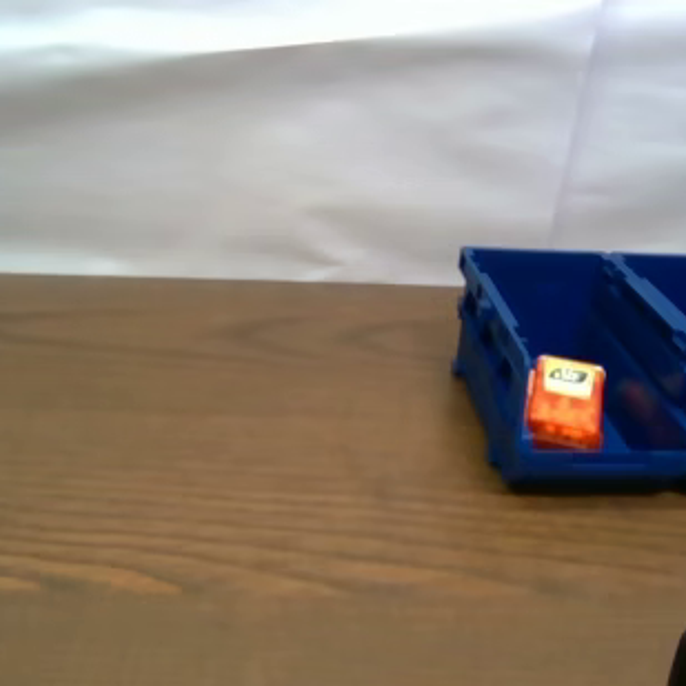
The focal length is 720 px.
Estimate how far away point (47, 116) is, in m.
0.552
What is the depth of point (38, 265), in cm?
61.6
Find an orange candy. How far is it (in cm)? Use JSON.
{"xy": [569, 380], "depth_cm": 39.7}
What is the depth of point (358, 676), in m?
0.290
